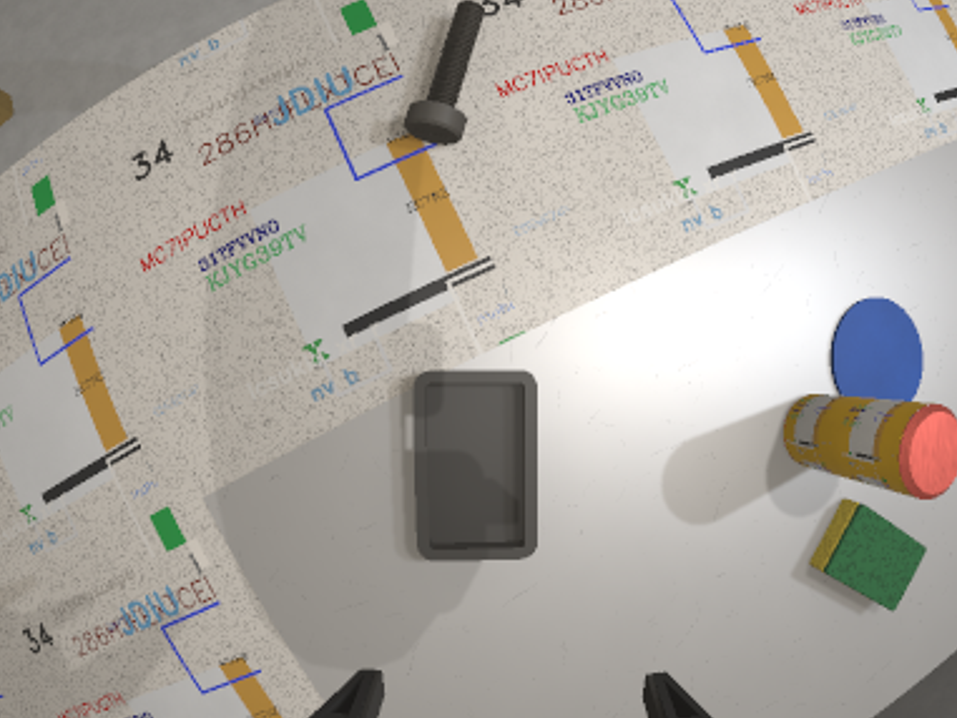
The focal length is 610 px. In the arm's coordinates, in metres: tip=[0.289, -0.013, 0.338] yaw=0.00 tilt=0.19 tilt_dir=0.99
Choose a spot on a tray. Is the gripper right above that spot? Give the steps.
Tray: pixel (475, 463)
Spot straight below the gripper: (467, 452)
Error right in the image ≈ 0.005 m
Error up in the image ≈ -0.007 m
Image right, in the arm's axes = (cos(yaw), sin(yaw)) = (cos(0.00), sin(0.00)) = (1.000, 0.000)
Image up, in the arm's axes = (-sin(yaw), cos(yaw)) = (0.000, 1.000)
Move = error right × image right + error up × image up = 0.005 × (1.000, 0.000) + (-0.007) × (0.000, 1.000) = (0.005, -0.007) m
Goal = tip + move = (0.289, -0.013) + (0.005, -0.007) = (0.294, -0.020) m
Distance to move = √(0.005² + (-0.007)²) = 0.009 m
Lined up (within 0.02 m)? 0.009 < 0.02, so yes
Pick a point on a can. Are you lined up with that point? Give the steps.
Can: pixel (877, 443)
Spot straight below the gripper: (467, 452)
Error right in the image ≈ 0.219 m
Error up in the image ≈ 0.016 m
Image right, in the arm's axes = (cos(yaw), sin(yaw)) = (cos(0.00), sin(0.00)) = (1.000, 0.000)
Image up, in the arm's axes = (-sin(yaw), cos(yaw)) = (0.000, 1.000)
Move = error right × image right + error up × image up = 0.219 × (1.000, 0.000) + 0.016 × (0.000, 1.000) = (0.219, 0.016) m
Goal = tip + move = (0.289, -0.013) + (0.219, 0.016) = (0.508, 0.003) m
Distance to move = √(0.219² + 0.016²) = 0.220 m
Lined up (within 0.02 m)? 0.220 ≥ 0.02, so no
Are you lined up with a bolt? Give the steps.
Bolt: pixel (440, 111)
Spot straight below the gripper: (467, 452)
Error right in the image ≈ -0.020 m
Error up in the image ≈ 0.207 m
Image right, in the arm's axes = (cos(yaw), sin(yaw)) = (cos(0.00), sin(0.00)) = (1.000, 0.000)
Image up, in the arm's axes = (-sin(yaw), cos(yaw)) = (0.000, 1.000)
Move = error right × image right + error up × image up = -0.020 × (1.000, 0.000) + 0.207 × (0.000, 1.000) = (-0.020, 0.207) m
Goal = tip + move = (0.289, -0.013) + (-0.020, 0.207) = (0.269, 0.194) m
Distance to move = √((-0.020)² + 0.207²) = 0.208 m
Lined up (within 0.02 m)? 0.208 ≥ 0.02, so no
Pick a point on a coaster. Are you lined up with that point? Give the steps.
Coaster: pixel (877, 352)
Spot straight below the gripper: (467, 452)
Error right in the image ≈ 0.306 m
Error up in the image ≈ 0.071 m
Image right, in the arm's axes = (cos(yaw), sin(yaw)) = (cos(0.00), sin(0.00)) = (1.000, 0.000)
Image up, in the arm's axes = (-sin(yaw), cos(yaw)) = (0.000, 1.000)
Move = error right × image right + error up × image up = 0.306 × (1.000, 0.000) + 0.071 × (0.000, 1.000) = (0.306, 0.071) m
Goal = tip + move = (0.289, -0.013) + (0.306, 0.071) = (0.595, 0.058) m
Distance to move = √(0.306² + 0.071²) = 0.314 m
Lined up (within 0.02 m)? 0.314 ≥ 0.02, so no
